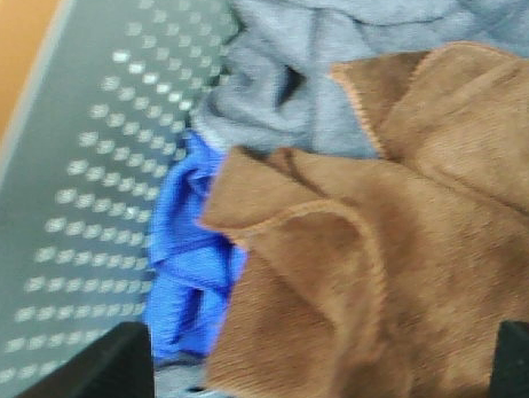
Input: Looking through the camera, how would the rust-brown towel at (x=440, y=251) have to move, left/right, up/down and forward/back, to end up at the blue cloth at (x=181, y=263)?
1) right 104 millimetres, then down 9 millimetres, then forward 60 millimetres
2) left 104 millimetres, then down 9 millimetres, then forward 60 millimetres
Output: 2
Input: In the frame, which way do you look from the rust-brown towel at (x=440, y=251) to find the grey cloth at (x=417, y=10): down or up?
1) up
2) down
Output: 1
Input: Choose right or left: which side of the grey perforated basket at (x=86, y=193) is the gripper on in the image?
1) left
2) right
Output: 2
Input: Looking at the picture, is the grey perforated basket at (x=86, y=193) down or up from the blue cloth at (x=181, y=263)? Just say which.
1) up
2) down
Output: 1
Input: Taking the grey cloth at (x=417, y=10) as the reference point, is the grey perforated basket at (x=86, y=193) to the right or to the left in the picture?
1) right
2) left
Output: 2
